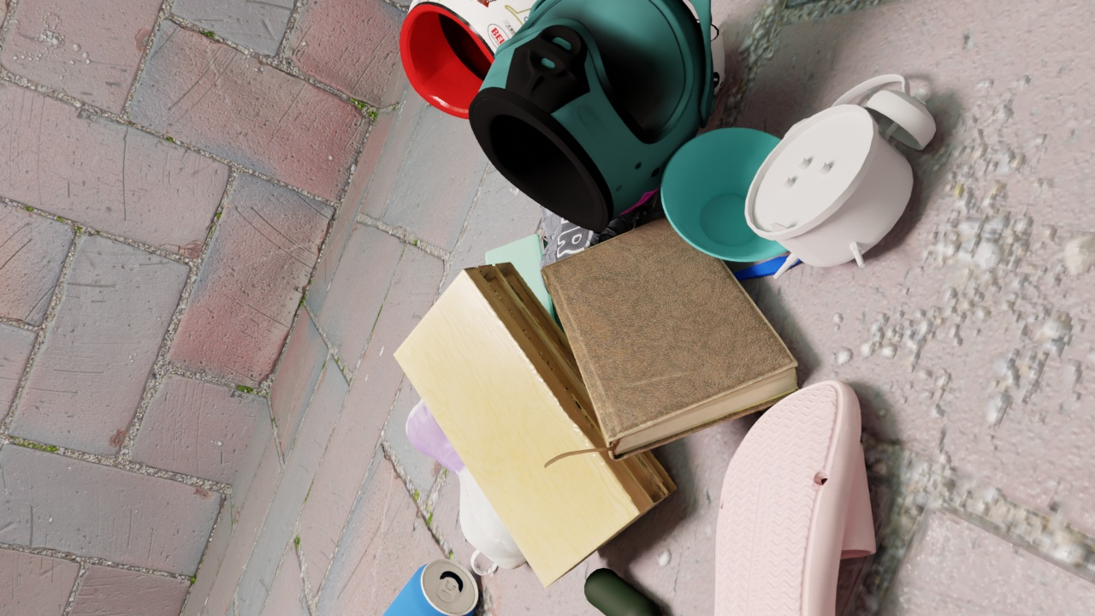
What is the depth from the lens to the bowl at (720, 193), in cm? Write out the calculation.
Edges: (723, 128), (724, 260)
True size parallel to the image plane ~ 10.7 cm
Size in pixels = sqrt((724 - 723)**2 + (260 - 128)**2) = 132 px
Focal length ~ 780 px
Depth = focal length * true size / size in pixels = 780 * 10.7 / 132 = 63.2 cm
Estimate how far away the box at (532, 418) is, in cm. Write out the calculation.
Edges: (437, 299), (614, 538)
True size parallel to the image plane ~ 25.8 cm
Size in pixels = sqrt((614 - 437)**2 + (538 - 299)**2) = 297 px
Depth = focal length * true size / size in pixels = 780 * 25.8 / 297 = 67.8 cm
